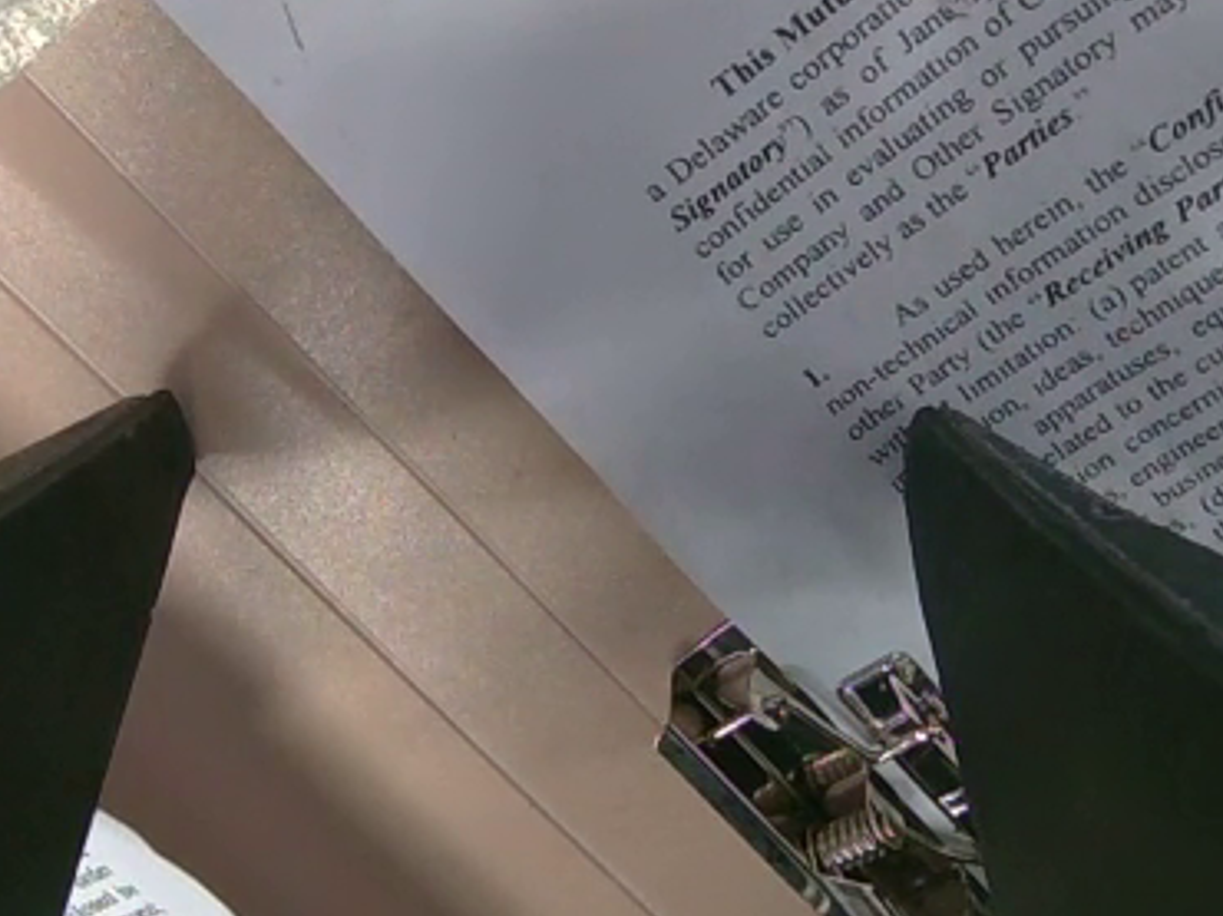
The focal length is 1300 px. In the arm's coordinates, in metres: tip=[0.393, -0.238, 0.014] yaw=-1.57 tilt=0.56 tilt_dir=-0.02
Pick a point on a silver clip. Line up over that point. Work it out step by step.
Silver clip: pixel (841, 782)
Going straight down, the gripper lands at: (536, 424)
Error right in the picture: about 0.038 m
Error up in the picture: about -0.049 m
Picture right, in the arm's axes = (cos(yaw), sin(yaw)) = (cos(-1.57), sin(-1.57)) = (0.001, -1.000)
Picture up, in the arm's axes = (-sin(yaw), cos(yaw)) = (1.000, 0.001)
Move = error right * picture right + error up * picture up = 0.038 * (0.001, -1.000) + (-0.049) * (1.000, 0.001) = (-0.049, -0.038) m
Goal = tip + move = (0.393, -0.238) + (-0.049, -0.038) = (0.344, -0.276) m
Distance to move = sqrt((-0.049)^2 + (-0.038)^2) = 0.062 m
Lined up already (within 0.02 m)? 0.062 >= 0.02, so no
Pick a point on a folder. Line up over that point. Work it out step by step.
Folder: pixel (295, 567)
Going straight down, the gripper lands at: (536, 424)
Error right in the picture: about -0.030 m
Error up in the picture: about -0.020 m
Picture right, in the arm's axes = (cos(yaw), sin(yaw)) = (cos(-1.57), sin(-1.57)) = (0.001, -1.000)
Picture up, in the arm's axes = (-sin(yaw), cos(yaw)) = (1.000, 0.001)
Move = error right * picture right + error up * picture up = -0.030 * (0.001, -1.000) + (-0.020) * (1.000, 0.001) = (-0.020, 0.030) m
Goal = tip + move = (0.393, -0.238) + (-0.020, 0.030) = (0.373, -0.208) m
Distance to move = sqrt((-0.020)^2 + 0.030^2) = 0.036 m
Lined up already (within 0.02 m)? 0.036 >= 0.02, so no
